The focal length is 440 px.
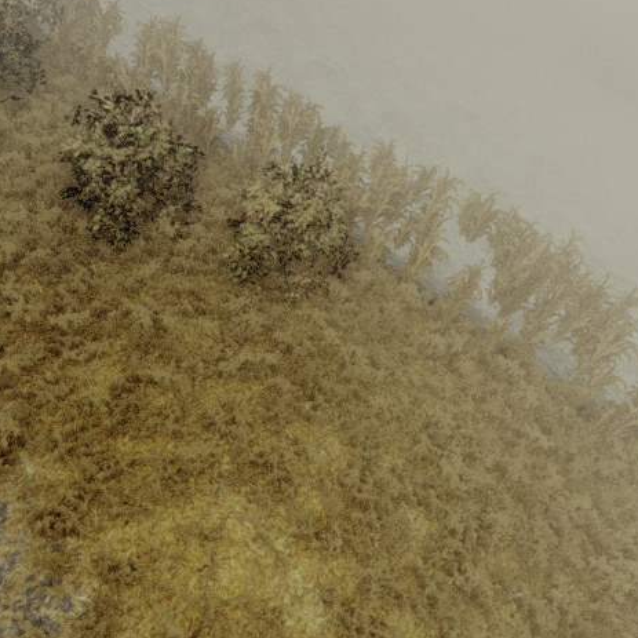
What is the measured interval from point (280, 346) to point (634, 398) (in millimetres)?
7706

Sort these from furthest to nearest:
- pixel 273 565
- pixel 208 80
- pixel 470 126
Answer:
pixel 470 126, pixel 208 80, pixel 273 565

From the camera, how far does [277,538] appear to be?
6.92 m

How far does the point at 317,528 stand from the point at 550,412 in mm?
5545

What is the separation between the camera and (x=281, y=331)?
935 cm

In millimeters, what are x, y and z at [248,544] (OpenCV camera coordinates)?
(-1052, 3307, 6746)

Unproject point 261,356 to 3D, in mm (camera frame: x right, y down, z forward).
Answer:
(-1070, 649, 8093)

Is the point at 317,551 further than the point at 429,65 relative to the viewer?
No

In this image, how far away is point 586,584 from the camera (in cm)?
769

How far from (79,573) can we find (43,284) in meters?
5.28

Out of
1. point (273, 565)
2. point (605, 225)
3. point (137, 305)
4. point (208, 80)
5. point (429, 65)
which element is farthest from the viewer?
point (429, 65)

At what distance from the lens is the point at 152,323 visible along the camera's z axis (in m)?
8.13

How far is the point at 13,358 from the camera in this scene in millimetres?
6790

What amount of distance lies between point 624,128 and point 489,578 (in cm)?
3146

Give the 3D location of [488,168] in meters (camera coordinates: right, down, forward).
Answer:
(7.14, -6.42, 18.49)

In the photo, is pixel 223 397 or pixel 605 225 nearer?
pixel 223 397

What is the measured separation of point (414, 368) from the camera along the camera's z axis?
377 inches

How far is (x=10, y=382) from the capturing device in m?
7.17

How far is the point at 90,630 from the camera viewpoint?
5543mm

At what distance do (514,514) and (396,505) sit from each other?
2275 millimetres

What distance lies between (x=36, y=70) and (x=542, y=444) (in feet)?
54.4

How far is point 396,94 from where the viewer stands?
21295 millimetres

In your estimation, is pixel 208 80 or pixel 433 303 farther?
pixel 208 80
